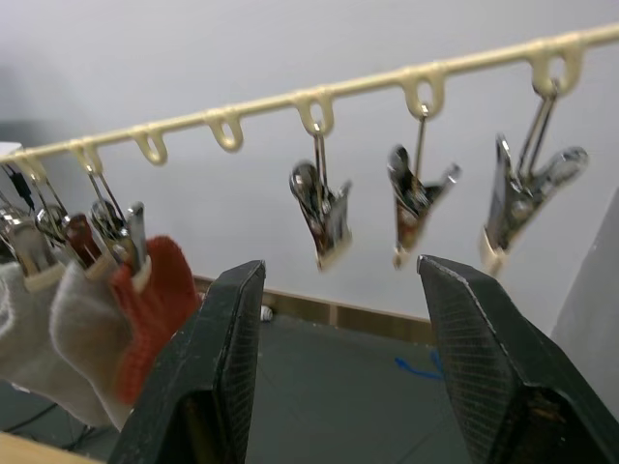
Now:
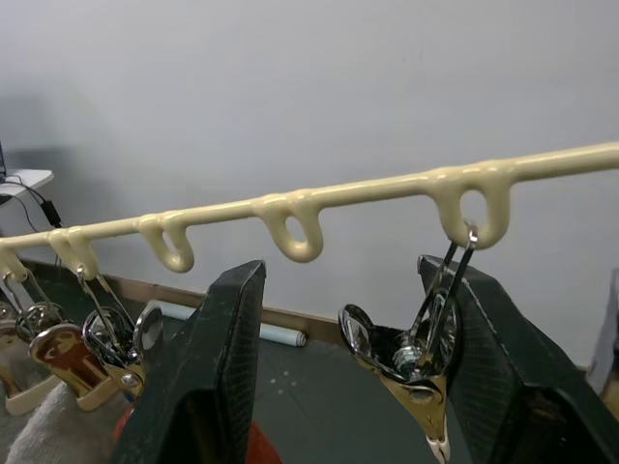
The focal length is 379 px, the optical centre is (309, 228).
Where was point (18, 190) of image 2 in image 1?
out of view
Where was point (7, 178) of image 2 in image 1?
out of view
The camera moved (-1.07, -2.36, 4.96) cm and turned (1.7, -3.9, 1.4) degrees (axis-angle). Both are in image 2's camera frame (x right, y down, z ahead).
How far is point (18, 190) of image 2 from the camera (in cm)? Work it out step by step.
In image 1: out of view, so can't triangulate
Depth by eye ≈ 88.4 cm
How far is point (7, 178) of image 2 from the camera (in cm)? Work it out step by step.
In image 1: out of view, so can't triangulate
Depth by eye ≈ 93.5 cm
